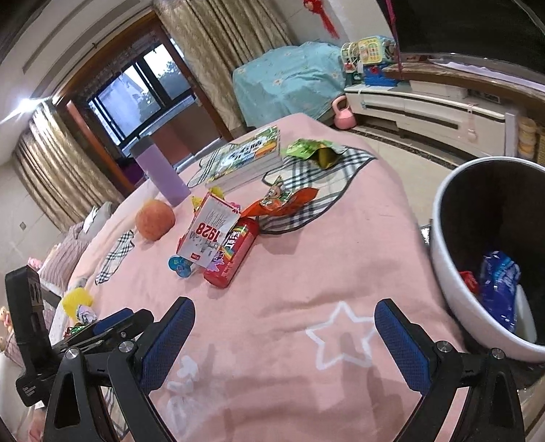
Please estimate how far the spot at <229, 371> lies from the spot at <345, 401>. Measure in cm. Leave out the unit.

10.3

what's the gap in depth from the orange wrapper at <282, 200> to the spot at <351, 113>
Measure in cm. Leave out the unit. Answer N/A if you can't see it.

121.0

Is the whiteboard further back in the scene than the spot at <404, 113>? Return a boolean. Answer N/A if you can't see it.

N/A

the depth at the red tube in cm? Leave out the unit. Answer N/A if you can't see it.

24.4

camera to the spot at <258, 175> distance pls
Measure in cm. Leave out the unit.

40.2

